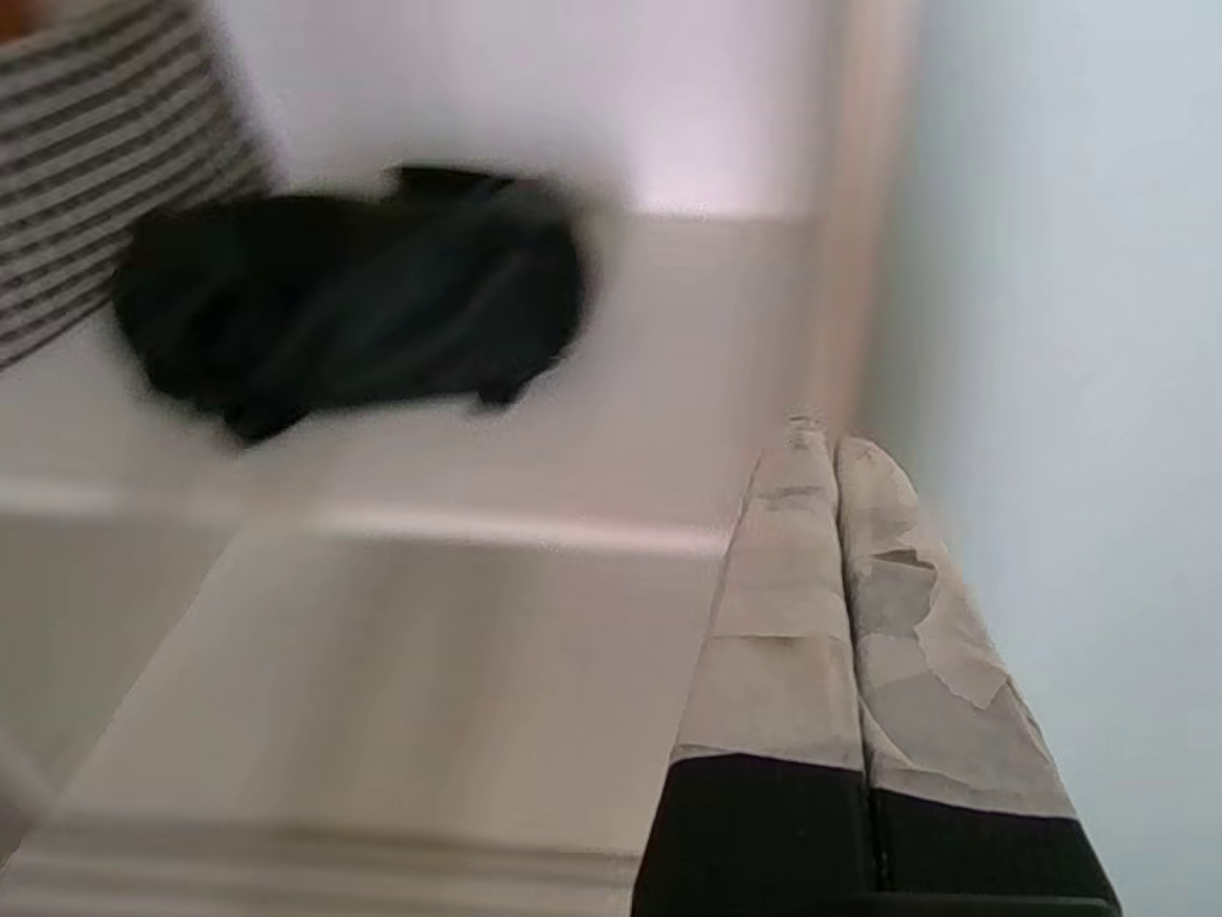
how long is the black garment at (306, 303) actually, not in the image
Report lengths in mm. No need to be exact. Answer: 336
In this picture, how far from the camera is the black garment at (306, 303)? Report lengths in mm. No need to be exact. Answer: 635
